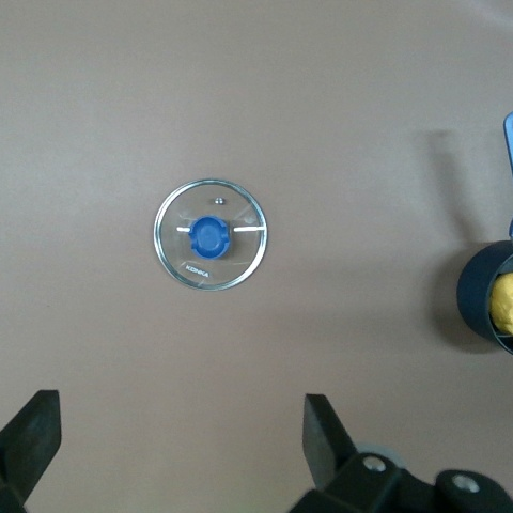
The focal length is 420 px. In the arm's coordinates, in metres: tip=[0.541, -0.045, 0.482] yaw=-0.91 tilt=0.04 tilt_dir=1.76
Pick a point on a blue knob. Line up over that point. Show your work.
Blue knob: pixel (208, 234)
Going straight down, the gripper lands at: (212, 278)
Gap right in the image ≈ -0.002 m
Gap up in the image ≈ 0.069 m
Image right, in the arm's axes = (cos(yaw), sin(yaw)) = (cos(-0.91), sin(-0.91)) = (0.614, -0.790)
Image up, in the arm's axes = (-sin(yaw), cos(yaw)) = (0.790, 0.614)
Move = gap right × image right + gap up × image up = -0.002 × (0.614, -0.790) + 0.069 × (0.790, 0.614) = (0.053, 0.044) m
Goal = tip + move = (0.541, -0.045) + (0.053, 0.044) = (0.594, -0.001) m
Length of the move = √(0.053² + 0.044²) = 0.069 m
Lined up to begin with (within 0.02 m)? 0.069 ≥ 0.02, so no
